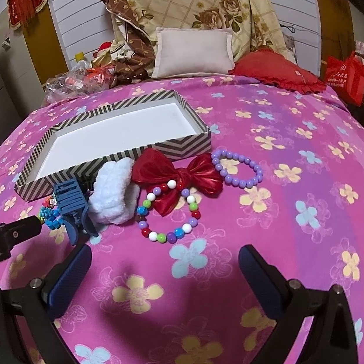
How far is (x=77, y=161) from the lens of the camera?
0.929ft

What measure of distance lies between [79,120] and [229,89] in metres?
0.43

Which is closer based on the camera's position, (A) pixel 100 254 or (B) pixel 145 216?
(A) pixel 100 254

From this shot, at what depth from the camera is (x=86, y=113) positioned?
36.2 centimetres

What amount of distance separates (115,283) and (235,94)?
0.50 meters

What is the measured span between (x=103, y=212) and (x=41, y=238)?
11.8cm

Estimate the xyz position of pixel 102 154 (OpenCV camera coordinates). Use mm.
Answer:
(-135, -49, 285)

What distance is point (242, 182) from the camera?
0.669 ft

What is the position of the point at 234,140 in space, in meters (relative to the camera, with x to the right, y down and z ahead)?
(0.087, -0.068, 0.278)

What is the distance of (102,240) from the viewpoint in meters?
0.17

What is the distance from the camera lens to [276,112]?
352 millimetres

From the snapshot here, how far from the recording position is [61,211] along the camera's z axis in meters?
0.14

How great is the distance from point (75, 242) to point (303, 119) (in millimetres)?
488

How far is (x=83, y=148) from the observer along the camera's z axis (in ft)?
1.01

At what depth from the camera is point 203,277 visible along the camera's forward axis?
14.0 cm

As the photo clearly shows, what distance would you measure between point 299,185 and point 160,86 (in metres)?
0.49

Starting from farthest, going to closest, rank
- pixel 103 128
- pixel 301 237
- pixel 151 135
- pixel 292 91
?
pixel 292 91 → pixel 103 128 → pixel 151 135 → pixel 301 237

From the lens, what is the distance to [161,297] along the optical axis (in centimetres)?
13.0

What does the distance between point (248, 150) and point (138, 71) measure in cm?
77.5

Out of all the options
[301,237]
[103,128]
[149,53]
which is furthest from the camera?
[149,53]

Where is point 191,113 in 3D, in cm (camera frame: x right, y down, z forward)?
(1.9, -11.9, 29.6)

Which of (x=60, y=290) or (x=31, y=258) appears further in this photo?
(x=31, y=258)

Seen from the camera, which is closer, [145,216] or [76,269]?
[76,269]
